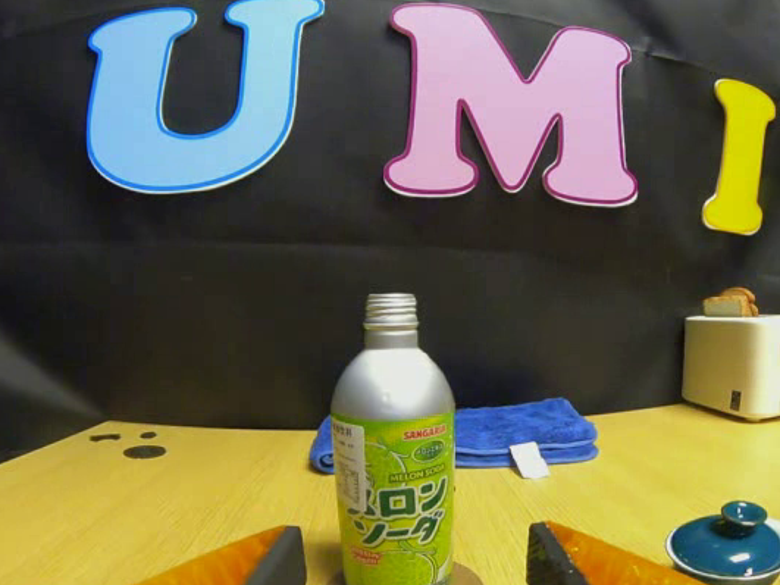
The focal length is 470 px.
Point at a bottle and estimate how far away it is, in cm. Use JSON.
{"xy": [392, 469], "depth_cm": 20.9}
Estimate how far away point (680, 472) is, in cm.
40.9
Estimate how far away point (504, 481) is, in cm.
43.1
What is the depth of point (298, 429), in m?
0.571
